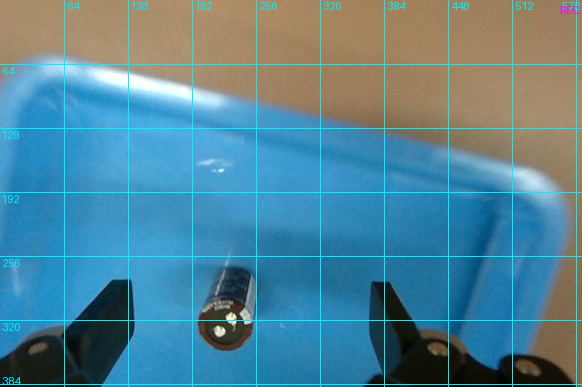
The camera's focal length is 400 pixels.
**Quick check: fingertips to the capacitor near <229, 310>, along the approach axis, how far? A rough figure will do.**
36 millimetres

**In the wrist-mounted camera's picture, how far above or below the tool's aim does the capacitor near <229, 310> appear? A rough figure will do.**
Down by 21 millimetres

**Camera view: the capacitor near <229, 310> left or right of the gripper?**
Left

